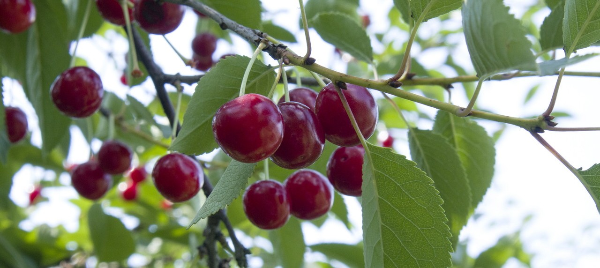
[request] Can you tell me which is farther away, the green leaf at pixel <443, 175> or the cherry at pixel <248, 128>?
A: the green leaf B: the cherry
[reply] A
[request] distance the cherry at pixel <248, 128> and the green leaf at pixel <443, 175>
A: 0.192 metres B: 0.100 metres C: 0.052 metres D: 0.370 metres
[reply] B
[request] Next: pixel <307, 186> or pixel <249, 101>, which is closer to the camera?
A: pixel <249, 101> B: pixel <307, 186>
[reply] A
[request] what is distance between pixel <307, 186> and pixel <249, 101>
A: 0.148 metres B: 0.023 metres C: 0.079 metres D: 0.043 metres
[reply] C
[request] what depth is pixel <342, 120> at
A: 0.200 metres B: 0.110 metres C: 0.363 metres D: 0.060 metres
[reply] A
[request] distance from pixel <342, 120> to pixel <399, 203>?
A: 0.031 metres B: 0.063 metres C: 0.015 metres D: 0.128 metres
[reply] A
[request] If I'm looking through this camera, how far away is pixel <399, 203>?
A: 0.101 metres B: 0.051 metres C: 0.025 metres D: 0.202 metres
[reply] D
